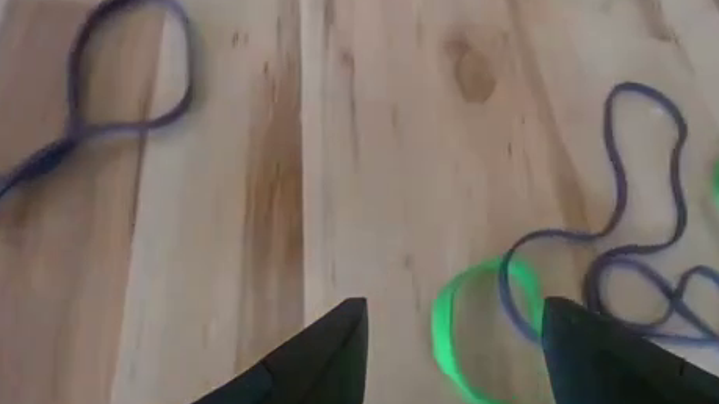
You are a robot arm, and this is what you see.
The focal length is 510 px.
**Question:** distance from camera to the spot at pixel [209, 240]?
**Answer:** The camera is 14.1 centimeters from the spot at pixel [209, 240].

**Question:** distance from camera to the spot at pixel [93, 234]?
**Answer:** The camera is 13.6 centimeters from the spot at pixel [93, 234].

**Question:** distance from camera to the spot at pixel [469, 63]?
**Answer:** The camera is 19.6 centimeters from the spot at pixel [469, 63].

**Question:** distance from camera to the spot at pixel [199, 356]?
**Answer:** The camera is 12.6 centimeters from the spot at pixel [199, 356].

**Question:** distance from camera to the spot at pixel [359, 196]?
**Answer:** The camera is 15.7 centimeters from the spot at pixel [359, 196].

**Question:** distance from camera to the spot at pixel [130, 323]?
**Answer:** The camera is 12.7 centimeters from the spot at pixel [130, 323].

